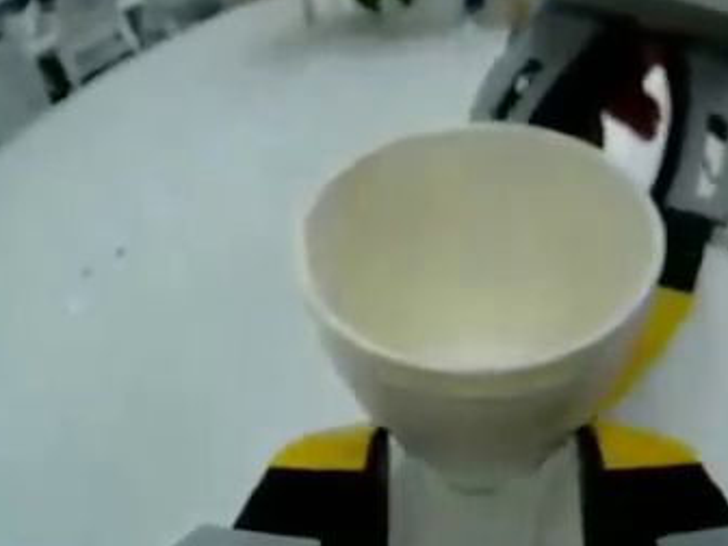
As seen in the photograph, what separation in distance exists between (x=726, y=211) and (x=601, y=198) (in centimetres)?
4.9

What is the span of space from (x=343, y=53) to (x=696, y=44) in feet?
1.861

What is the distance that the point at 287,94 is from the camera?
51.4cm

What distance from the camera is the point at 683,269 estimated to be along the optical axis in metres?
0.113

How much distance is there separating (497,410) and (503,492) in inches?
4.65

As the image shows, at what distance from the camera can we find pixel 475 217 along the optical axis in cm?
12.8

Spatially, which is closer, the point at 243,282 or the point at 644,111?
the point at 644,111

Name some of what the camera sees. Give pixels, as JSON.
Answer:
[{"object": "white worktop", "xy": [79, 349]}]

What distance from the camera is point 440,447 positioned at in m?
0.095

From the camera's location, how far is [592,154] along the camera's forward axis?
0.104 metres

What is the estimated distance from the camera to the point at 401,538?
0.544ft

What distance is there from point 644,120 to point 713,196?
0.070 metres

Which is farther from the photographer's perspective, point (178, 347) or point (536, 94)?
point (178, 347)

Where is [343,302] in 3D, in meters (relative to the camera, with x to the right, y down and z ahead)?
(-0.005, 0.007, 0.117)

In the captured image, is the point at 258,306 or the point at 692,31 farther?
the point at 258,306

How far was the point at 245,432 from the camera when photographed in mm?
214

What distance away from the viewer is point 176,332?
0.267 meters

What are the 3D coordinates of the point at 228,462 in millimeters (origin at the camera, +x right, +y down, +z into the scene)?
(-68, 90, 202)
